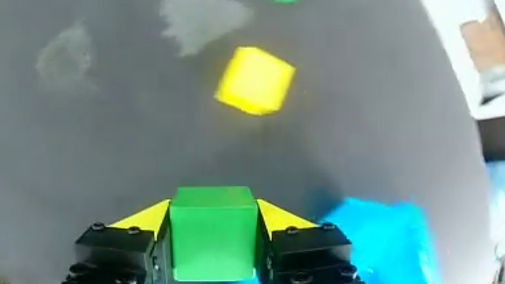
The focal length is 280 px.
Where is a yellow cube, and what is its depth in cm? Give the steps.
Location: (255, 85)
Opposite edges: (227, 69), (285, 94)
Size in pixels = √((285 − 227)² + (94 − 69)²) = 63 px
Actual size ≈ 3.8 cm
Distance = focal length × actual size / size in pixels = 280 × 3.8 / 63 = 16.9 cm
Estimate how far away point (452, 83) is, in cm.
22.6
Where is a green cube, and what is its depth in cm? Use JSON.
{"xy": [212, 218], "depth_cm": 9.4}
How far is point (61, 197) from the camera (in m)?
0.158
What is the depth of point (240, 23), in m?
0.194
